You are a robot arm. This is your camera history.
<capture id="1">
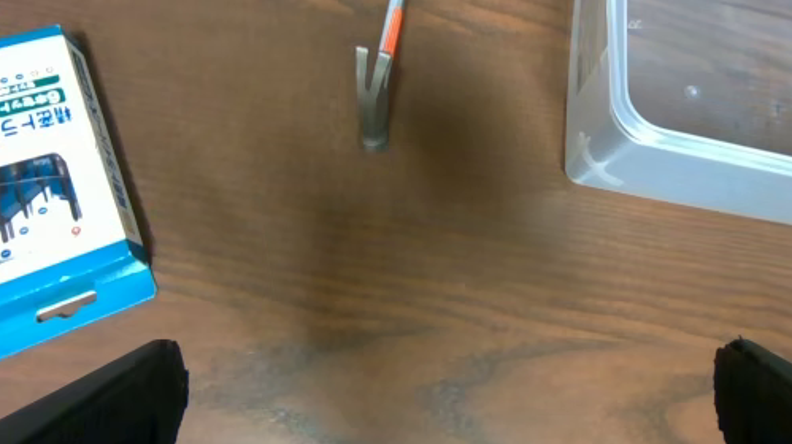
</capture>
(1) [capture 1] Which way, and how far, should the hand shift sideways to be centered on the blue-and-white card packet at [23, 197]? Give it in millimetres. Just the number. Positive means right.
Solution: -207
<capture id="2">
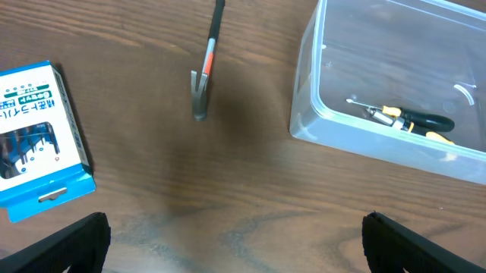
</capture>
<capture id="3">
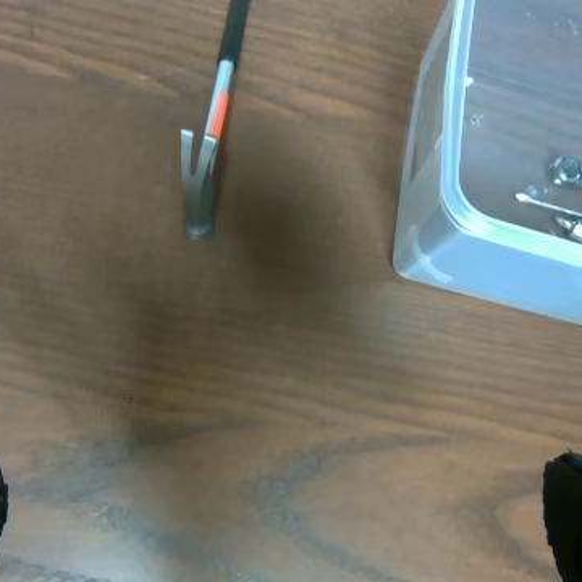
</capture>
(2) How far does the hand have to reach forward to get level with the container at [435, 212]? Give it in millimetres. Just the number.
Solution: 149
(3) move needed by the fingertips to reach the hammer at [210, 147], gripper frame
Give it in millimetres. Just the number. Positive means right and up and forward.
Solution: (-39, 23, 185)
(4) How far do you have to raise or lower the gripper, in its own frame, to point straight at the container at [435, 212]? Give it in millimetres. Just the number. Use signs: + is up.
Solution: 3
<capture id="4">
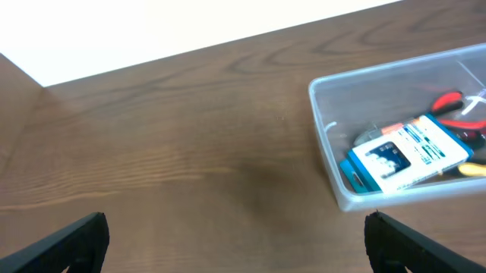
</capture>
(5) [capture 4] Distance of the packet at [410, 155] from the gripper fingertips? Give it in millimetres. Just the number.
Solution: 322
